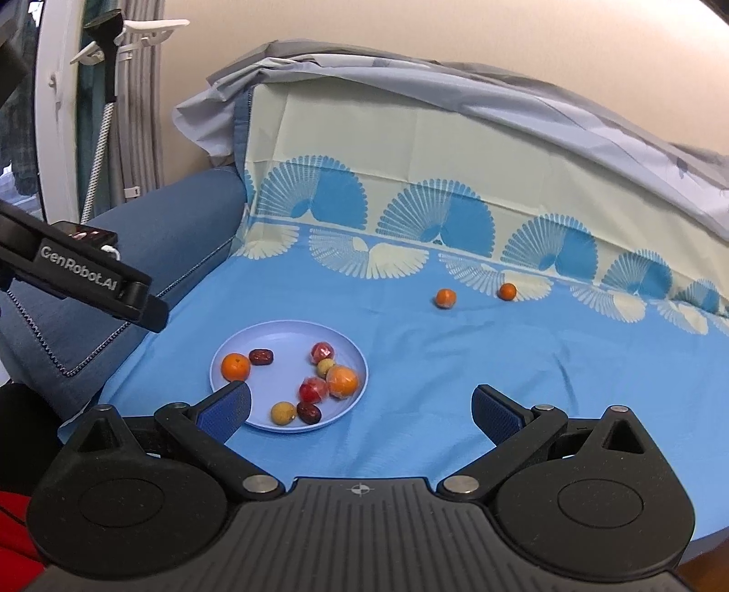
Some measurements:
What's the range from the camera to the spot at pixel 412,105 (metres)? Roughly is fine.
0.66 metres
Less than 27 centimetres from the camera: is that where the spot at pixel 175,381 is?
no
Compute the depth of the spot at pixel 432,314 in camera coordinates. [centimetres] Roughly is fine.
58 centimetres
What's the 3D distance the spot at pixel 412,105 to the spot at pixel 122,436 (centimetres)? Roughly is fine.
78 centimetres
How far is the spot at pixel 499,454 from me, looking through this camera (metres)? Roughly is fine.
0.07 metres
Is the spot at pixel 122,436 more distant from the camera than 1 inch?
yes
